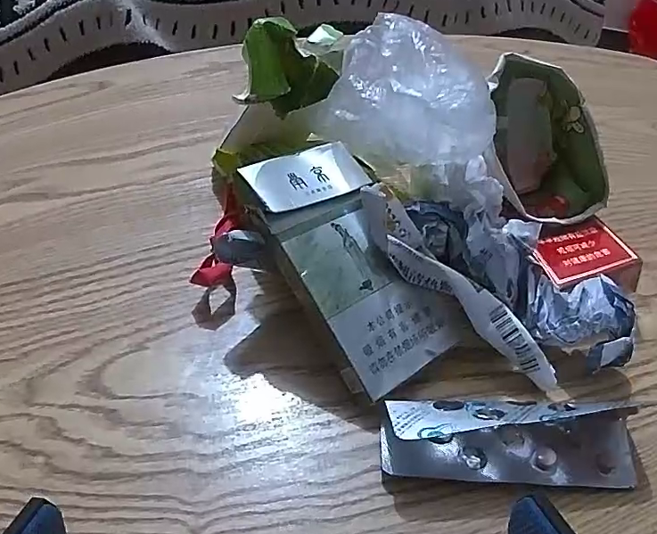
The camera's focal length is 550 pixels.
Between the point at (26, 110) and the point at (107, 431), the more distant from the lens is the point at (26, 110).
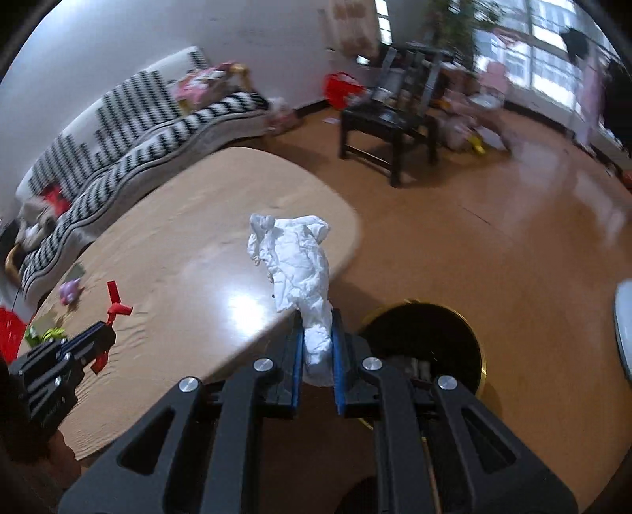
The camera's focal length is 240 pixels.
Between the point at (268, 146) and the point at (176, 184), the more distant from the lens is the point at (268, 146).
